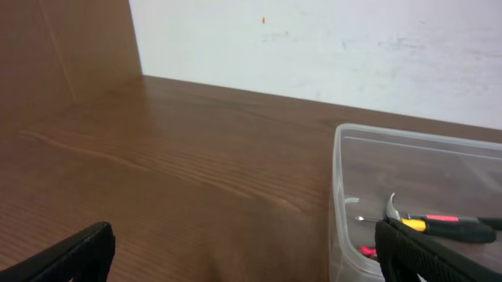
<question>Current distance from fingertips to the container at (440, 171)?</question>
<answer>Approximately 30.4 cm.</answer>
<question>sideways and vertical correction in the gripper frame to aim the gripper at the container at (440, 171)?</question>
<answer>Right by 22.4 cm / down by 9.1 cm.</answer>
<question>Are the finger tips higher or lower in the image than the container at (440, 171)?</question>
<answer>Lower.</answer>
